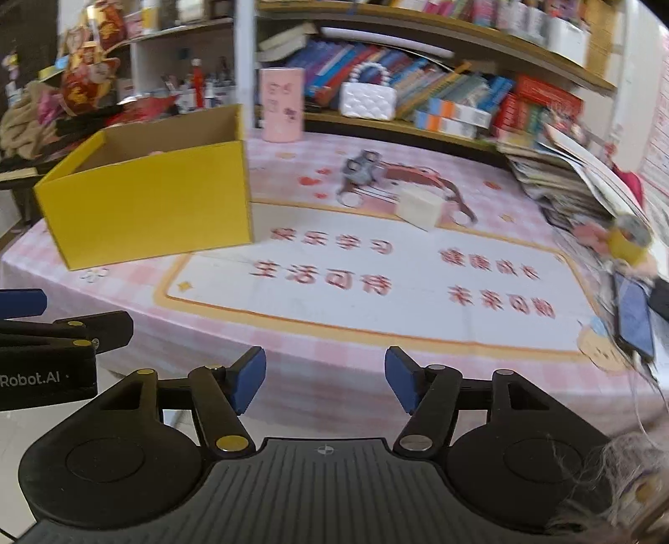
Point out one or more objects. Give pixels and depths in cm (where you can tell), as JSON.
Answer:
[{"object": "grey toy", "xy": [362, 168], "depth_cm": 43.7}, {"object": "yellow cup", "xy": [627, 243]}, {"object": "cream block", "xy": [418, 207], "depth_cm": 37.0}, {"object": "pink canister", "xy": [280, 105], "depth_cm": 55.5}, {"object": "phone", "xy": [636, 318]}]

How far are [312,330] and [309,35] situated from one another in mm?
723

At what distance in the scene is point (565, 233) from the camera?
0.42 m

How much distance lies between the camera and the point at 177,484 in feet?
0.14

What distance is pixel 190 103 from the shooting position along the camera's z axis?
809 mm

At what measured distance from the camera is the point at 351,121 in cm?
66.1

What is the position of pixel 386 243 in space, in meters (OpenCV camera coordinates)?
(0.073, -0.041, 0.355)

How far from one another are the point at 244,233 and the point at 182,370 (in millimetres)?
157

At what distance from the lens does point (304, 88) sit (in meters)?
0.69

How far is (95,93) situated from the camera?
0.65 m

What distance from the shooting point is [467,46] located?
579 millimetres

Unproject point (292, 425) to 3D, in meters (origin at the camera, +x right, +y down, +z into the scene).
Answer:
(-0.030, 0.141, 0.276)

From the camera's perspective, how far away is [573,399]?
207mm

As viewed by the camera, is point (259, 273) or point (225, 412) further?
point (259, 273)

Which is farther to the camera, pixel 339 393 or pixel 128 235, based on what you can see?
pixel 128 235

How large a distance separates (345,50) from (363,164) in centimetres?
42.5

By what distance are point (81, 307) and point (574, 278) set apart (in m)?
0.63

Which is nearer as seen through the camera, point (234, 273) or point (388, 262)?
point (234, 273)
